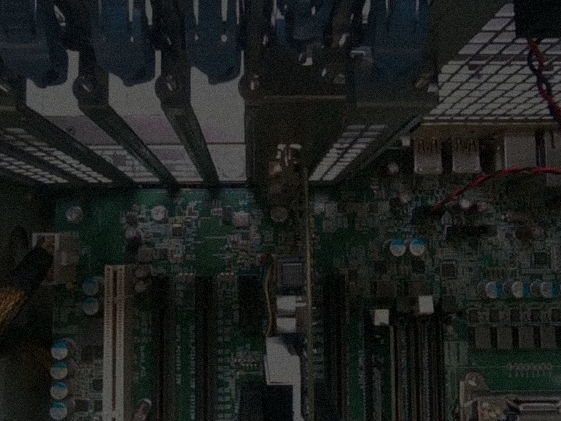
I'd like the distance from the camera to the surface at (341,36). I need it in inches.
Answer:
About 4.2 inches.
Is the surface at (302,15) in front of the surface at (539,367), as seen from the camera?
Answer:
Yep.
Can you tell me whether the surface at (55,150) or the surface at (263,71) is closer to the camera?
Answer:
The surface at (263,71).
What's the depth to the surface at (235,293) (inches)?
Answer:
About 8.2 inches.
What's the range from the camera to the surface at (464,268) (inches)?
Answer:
About 8.6 inches.
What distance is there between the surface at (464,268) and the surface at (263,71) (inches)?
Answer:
About 6.2 inches.
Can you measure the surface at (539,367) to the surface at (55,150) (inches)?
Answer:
About 9.2 inches.
